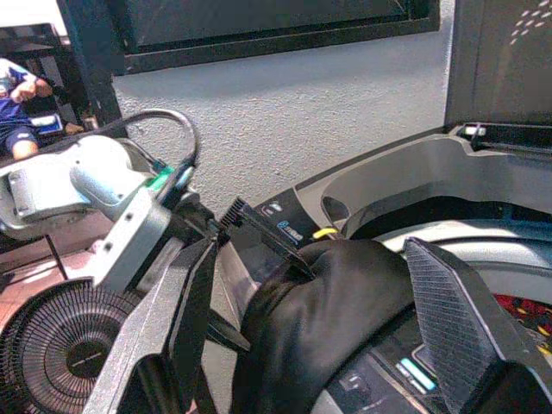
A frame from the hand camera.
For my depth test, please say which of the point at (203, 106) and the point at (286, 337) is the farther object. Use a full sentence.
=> From the camera's viewpoint, the farther of the point at (203, 106) and the point at (286, 337) is the point at (203, 106).
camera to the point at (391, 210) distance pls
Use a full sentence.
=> The camera is separated from the point at (391, 210) by 18.3in.
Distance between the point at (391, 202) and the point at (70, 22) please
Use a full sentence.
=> The distance from the point at (391, 202) to the point at (70, 22) is 17.9in.
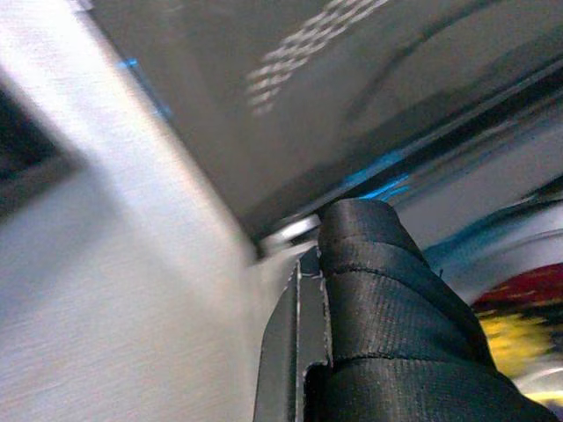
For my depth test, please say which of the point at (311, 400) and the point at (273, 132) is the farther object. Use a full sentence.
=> From the camera's viewpoint, the farther of the point at (311, 400) and the point at (273, 132) is the point at (273, 132).
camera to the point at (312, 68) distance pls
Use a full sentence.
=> The camera is separated from the point at (312, 68) by 11.2in.
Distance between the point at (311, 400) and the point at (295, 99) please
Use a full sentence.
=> The distance from the point at (311, 400) to the point at (295, 99) is 10.2in.
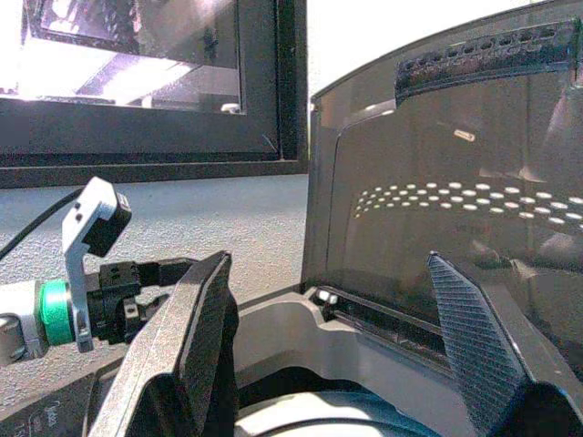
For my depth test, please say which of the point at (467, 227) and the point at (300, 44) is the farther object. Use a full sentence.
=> From the camera's viewpoint, the farther of the point at (467, 227) and the point at (300, 44) is the point at (300, 44).
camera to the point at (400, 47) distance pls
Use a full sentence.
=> The camera is separated from the point at (400, 47) by 13.2in.
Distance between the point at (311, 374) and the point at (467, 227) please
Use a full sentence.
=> The distance from the point at (311, 374) to the point at (467, 227) is 10.9in.
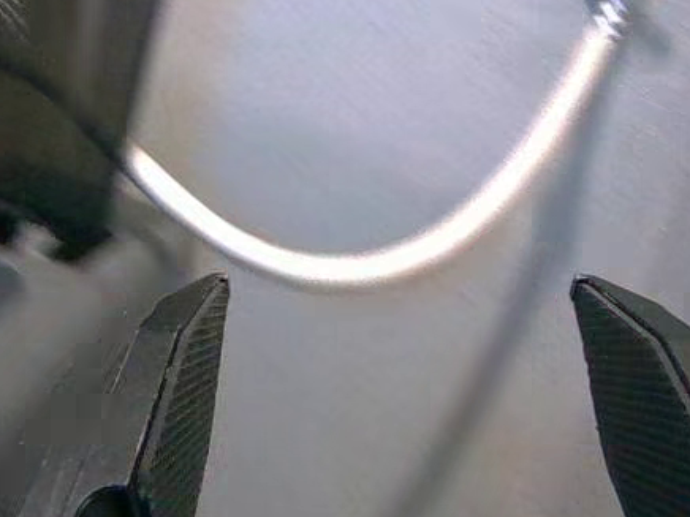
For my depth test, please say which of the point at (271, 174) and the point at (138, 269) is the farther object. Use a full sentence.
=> From the camera's viewpoint, the farther of the point at (271, 174) and the point at (138, 269) is the point at (271, 174).
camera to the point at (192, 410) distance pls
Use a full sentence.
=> The camera is separated from the point at (192, 410) by 3.5in.
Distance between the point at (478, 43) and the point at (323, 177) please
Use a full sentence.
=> The distance from the point at (478, 43) to the point at (323, 177) is 5.0in.
